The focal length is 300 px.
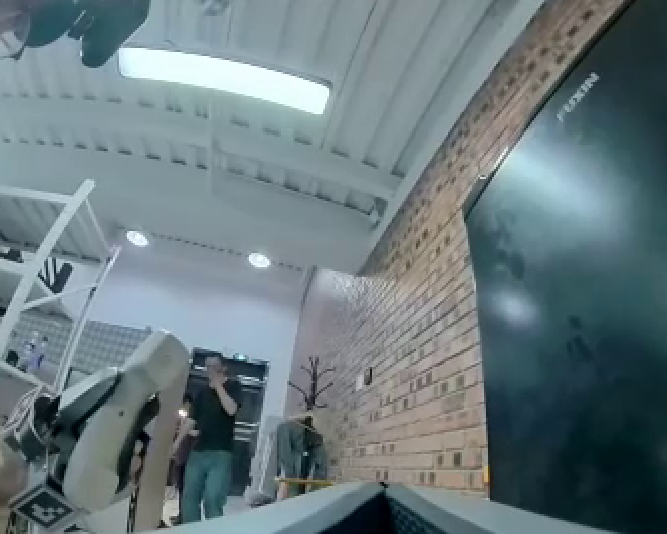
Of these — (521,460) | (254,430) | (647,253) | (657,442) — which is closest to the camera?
(657,442)

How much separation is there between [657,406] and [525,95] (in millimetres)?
1221

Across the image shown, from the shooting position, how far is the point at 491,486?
0.190 meters

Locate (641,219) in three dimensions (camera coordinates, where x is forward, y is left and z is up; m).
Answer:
(0.127, -0.178, 0.039)

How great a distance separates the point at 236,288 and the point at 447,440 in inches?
222.27

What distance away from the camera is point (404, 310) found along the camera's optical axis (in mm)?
1449

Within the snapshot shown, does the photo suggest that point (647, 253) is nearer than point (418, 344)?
Yes

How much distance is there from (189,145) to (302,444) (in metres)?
2.457

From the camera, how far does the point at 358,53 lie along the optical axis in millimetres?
1709

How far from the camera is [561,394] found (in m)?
0.153

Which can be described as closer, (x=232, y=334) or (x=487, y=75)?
(x=487, y=75)

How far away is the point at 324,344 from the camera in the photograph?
3283mm

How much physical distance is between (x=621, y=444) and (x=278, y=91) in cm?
184.2

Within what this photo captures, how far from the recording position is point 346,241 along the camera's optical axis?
8.125 ft

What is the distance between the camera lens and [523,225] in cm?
24.8

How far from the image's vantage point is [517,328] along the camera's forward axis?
222mm

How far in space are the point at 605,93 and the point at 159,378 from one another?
1.644 feet

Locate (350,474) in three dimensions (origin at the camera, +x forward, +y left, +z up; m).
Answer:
(1.511, -0.059, -1.204)

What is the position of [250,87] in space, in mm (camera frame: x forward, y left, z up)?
(1567, 456, 949)

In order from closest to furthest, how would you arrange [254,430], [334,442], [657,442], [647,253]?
[657,442] → [647,253] → [334,442] → [254,430]

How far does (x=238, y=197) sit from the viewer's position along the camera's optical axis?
246.4 centimetres

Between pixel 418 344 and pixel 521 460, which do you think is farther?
pixel 418 344

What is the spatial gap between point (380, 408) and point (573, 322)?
1397 millimetres
